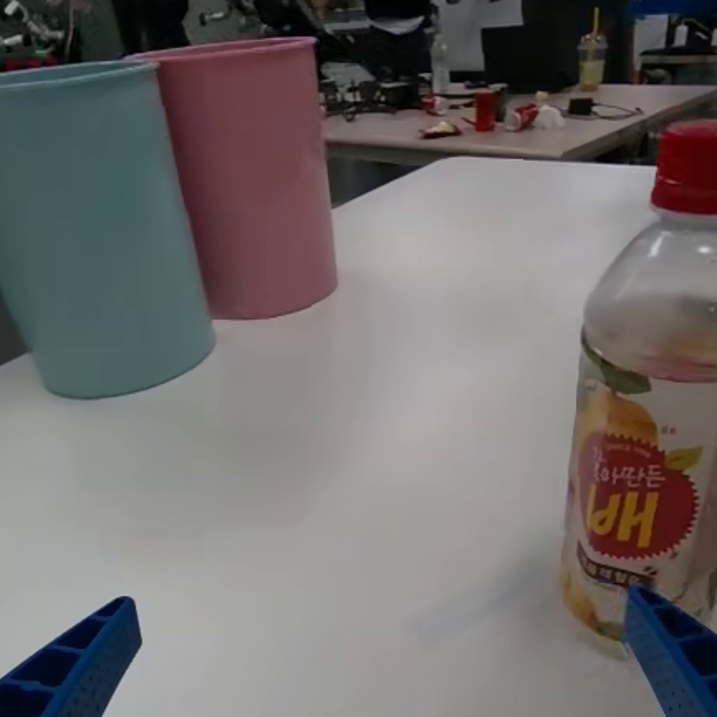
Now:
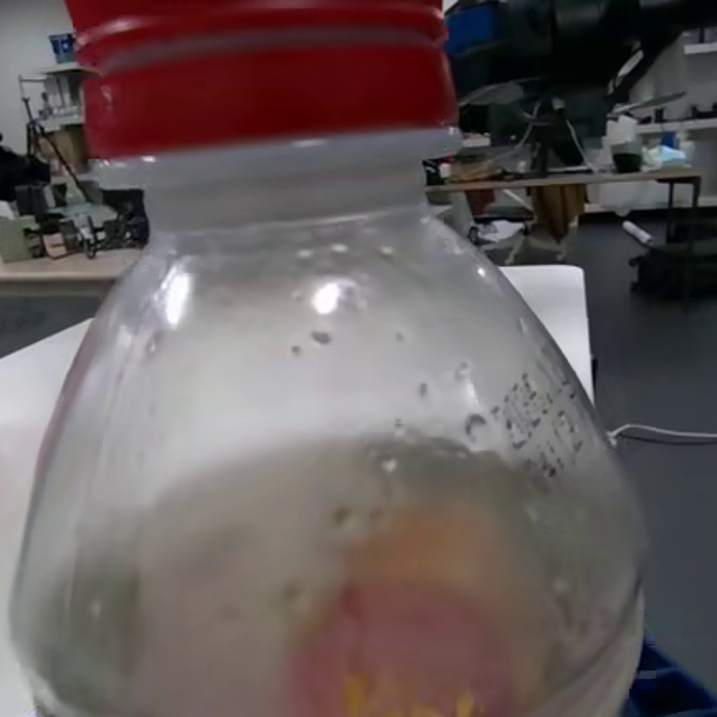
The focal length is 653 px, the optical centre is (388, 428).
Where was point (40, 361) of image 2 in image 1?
[353, 222]
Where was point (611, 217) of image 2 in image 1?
out of view
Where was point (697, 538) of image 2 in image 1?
out of view
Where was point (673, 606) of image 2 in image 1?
out of view
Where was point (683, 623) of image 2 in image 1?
out of view
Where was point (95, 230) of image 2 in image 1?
[353, 92]
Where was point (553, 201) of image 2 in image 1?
out of view
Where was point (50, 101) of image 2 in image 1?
out of view
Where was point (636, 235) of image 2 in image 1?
out of view
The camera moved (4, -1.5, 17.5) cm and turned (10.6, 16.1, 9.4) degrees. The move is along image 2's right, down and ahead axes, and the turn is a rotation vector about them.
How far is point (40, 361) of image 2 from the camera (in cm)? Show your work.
Same point in image 1: (353, 222)
Lens distortion: small
With the camera's turn undone = (353, 222) rotated by (-10.6, -16.1, -9.4) degrees = (142, 364)
Disparity in x = 142 − 40 = 102 px
Pixels from centre = 142 − 388 = -246 px
Depth = (focal length × move right − pixels from centre × move ahead) / disparity = (653 × 4 − (-246) × 17.5) / 102 = (2612 − (-4305)) / 102 = 6917 / 102 = 67.8 cm
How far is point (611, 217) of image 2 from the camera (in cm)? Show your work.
Same point in image 1: out of view, so can't triangulate
Depth ≈ 557.9 cm
